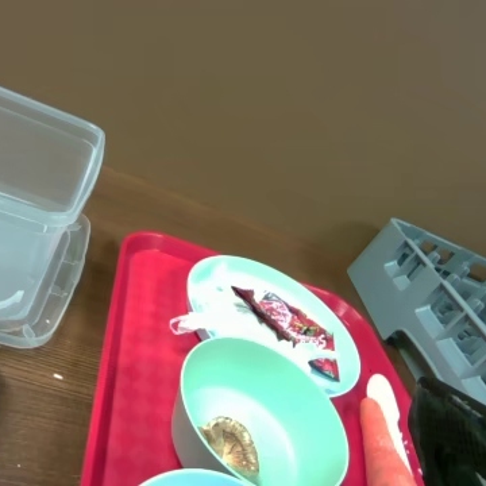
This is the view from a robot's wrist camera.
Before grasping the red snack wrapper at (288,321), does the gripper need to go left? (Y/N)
N
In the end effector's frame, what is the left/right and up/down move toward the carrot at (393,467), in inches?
Right: 5.7 inches, then down: 8.6 inches
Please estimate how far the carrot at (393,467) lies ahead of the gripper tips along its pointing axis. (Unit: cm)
14.6 centimetres
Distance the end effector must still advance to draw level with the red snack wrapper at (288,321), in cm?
27.7 centimetres
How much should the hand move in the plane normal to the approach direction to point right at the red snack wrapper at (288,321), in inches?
Right: 3.3 inches, then down: 7.1 inches
